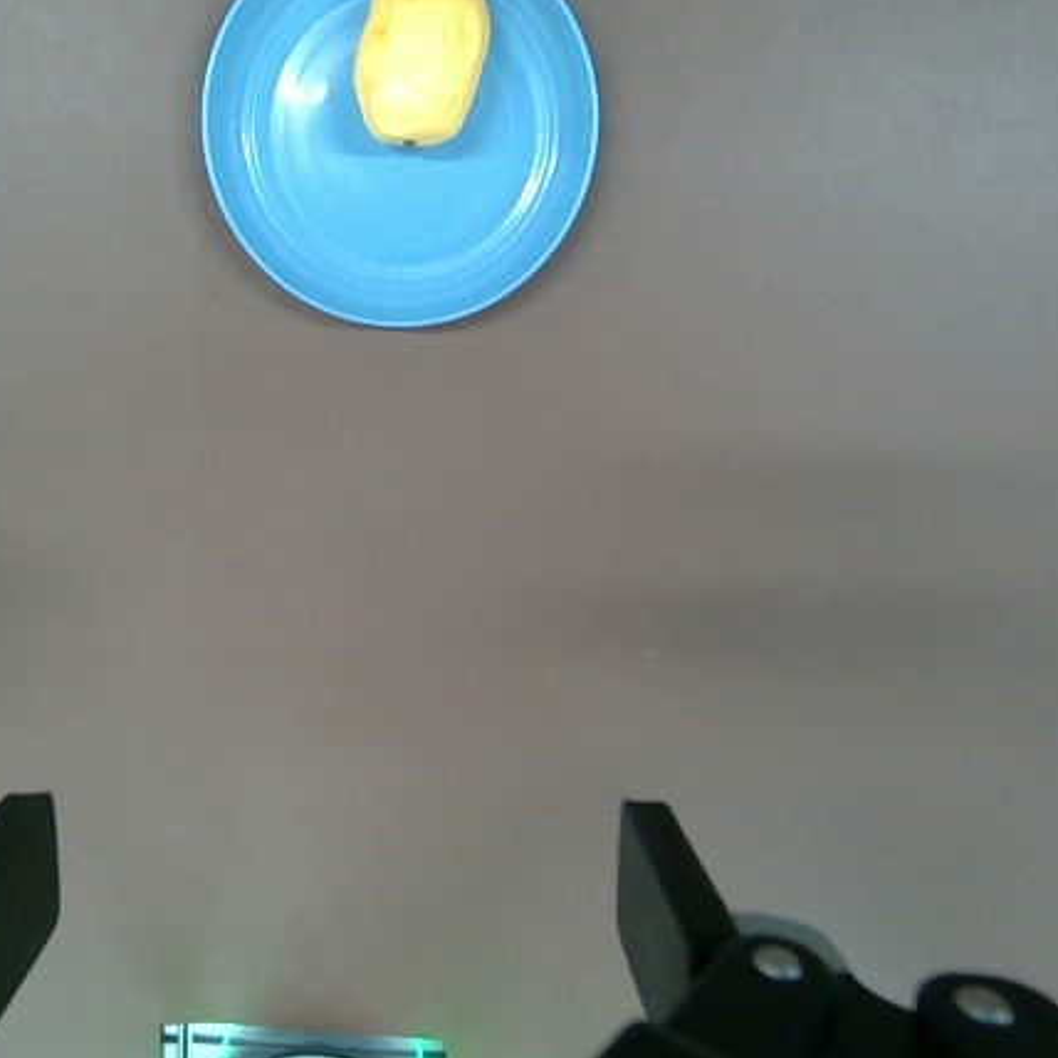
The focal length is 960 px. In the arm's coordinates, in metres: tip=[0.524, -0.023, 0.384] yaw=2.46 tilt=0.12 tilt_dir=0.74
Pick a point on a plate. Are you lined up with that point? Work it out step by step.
Plate: at (428, 223)
Where the gripper would land: (395, 417)
Gap right in the image ≈ 0.020 m
Gap up in the image ≈ 0.105 m
Image right, in the arm's axes = (cos(yaw), sin(yaw)) = (cos(2.46), sin(2.46)) = (-0.777, 0.630)
Image up, in the arm's axes = (-sin(yaw), cos(yaw)) = (-0.630, -0.777)
Move = gap right · image right + gap up · image up = 0.020 · (-0.777, 0.630) + 0.105 · (-0.630, -0.777) = (-0.082, -0.069) m
New position = tip + move = (0.524, -0.023) + (-0.082, -0.069) = (0.442, -0.092) m
Distance to move = √((-0.082)² + (-0.069)²) = 0.107 m
Lined up (within 0.02 m)? 0.107 ≥ 0.02, so no
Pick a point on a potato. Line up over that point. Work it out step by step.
Potato: at (421, 45)
Where the gripper would land: (395, 417)
Gap right in the image ≈ 0.016 m
Gap up in the image ≈ 0.185 m
Image right, in the arm's axes = (cos(yaw), sin(yaw)) = (cos(2.46), sin(2.46)) = (-0.777, 0.630)
Image up, in the arm's axes = (-sin(yaw), cos(yaw)) = (-0.630, -0.777)
Move = gap right · image right + gap up · image up = 0.016 · (-0.777, 0.630) + 0.185 · (-0.630, -0.777) = (-0.129, -0.134) m
New position = tip + move = (0.524, -0.023) + (-0.129, -0.134) = (0.395, -0.157) m
Distance to move = √((-0.129)² + (-0.134)²) = 0.186 m
Lined up to begin with (within 0.02 m)? 0.186 ≥ 0.02, so no
